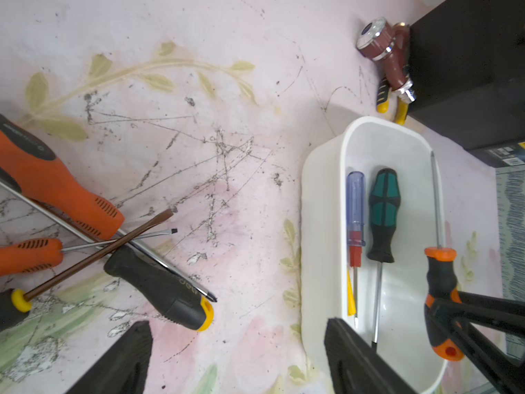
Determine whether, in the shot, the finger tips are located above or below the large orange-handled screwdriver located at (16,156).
below
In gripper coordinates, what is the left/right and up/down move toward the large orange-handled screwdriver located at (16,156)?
left: 12.5 cm, up: 5.1 cm
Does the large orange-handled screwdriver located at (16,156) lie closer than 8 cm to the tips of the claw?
no
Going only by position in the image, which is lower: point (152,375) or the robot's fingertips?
point (152,375)
